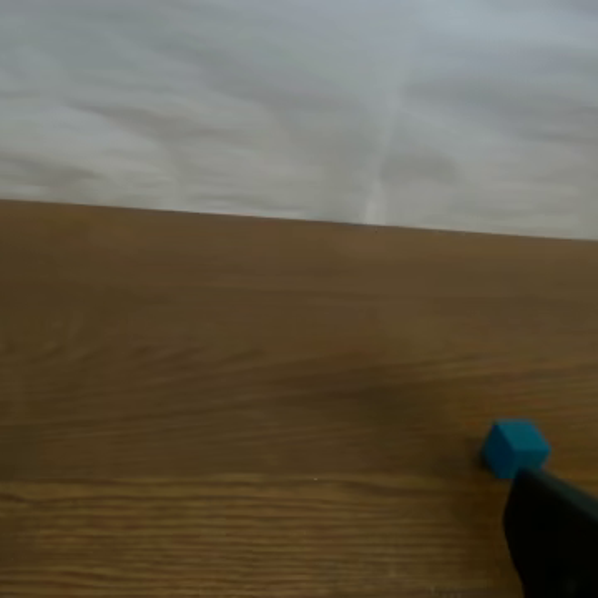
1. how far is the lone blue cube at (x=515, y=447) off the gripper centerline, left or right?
right: 16.0 cm
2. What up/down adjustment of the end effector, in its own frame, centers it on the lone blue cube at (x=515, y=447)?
down: 15.8 cm
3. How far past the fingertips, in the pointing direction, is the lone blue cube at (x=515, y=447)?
19.9 cm
